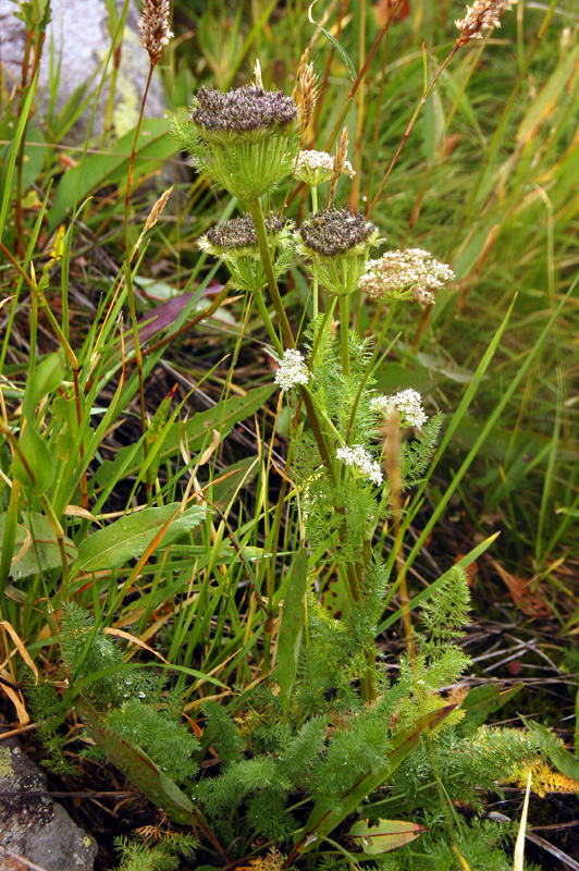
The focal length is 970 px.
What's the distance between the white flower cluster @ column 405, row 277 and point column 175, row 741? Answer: about 19.4 centimeters
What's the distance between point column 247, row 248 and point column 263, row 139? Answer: about 4.4 centimeters
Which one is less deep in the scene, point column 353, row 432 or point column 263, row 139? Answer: point column 263, row 139
